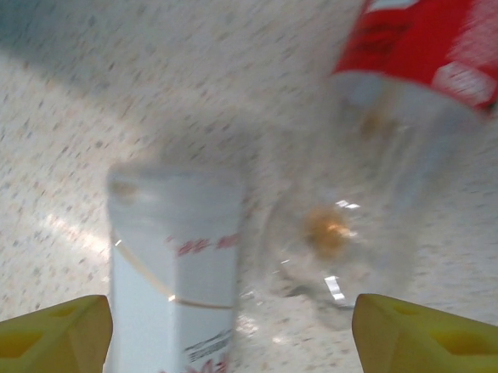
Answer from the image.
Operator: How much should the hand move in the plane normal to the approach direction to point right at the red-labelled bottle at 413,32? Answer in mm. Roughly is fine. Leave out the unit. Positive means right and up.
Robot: (67, 70)
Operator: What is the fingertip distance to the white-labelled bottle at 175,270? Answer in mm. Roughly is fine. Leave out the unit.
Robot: 54
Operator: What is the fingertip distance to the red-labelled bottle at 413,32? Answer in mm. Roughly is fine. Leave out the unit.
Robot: 118
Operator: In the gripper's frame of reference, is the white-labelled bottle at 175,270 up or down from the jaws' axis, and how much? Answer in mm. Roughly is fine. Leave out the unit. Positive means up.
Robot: -22
